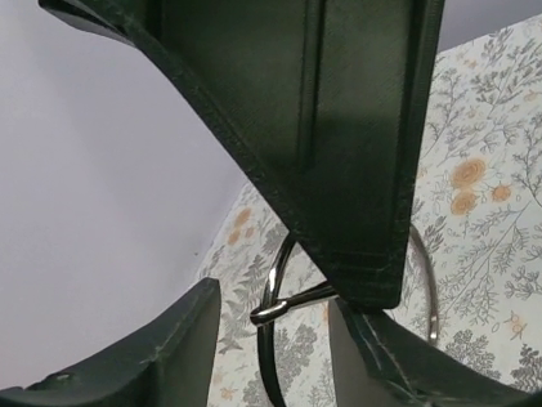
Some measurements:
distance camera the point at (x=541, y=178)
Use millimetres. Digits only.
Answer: 455
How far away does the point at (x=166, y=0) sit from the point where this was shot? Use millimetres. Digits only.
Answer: 103
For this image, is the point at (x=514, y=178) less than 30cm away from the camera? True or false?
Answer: False
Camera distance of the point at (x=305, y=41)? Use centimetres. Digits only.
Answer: 9.9
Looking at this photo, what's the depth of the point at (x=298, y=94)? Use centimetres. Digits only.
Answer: 10.3
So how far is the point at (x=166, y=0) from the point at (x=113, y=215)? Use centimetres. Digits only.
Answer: 72.6
